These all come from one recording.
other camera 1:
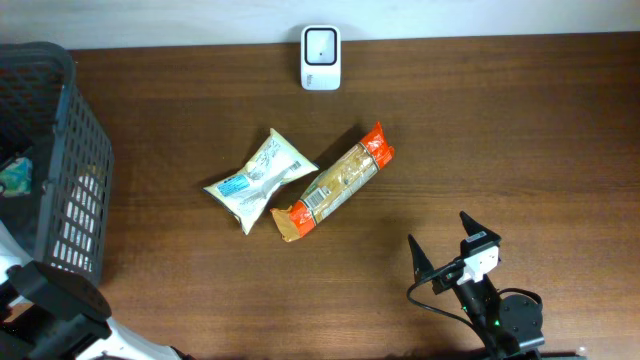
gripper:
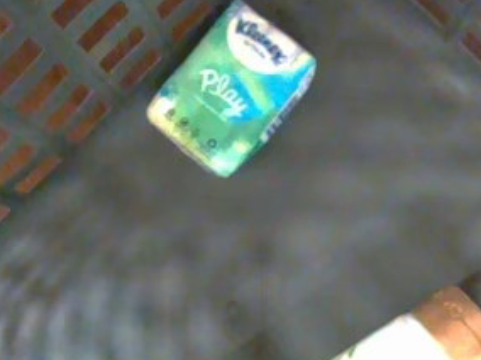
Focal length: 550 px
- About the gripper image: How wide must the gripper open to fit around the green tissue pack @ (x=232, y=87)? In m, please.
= 0.076
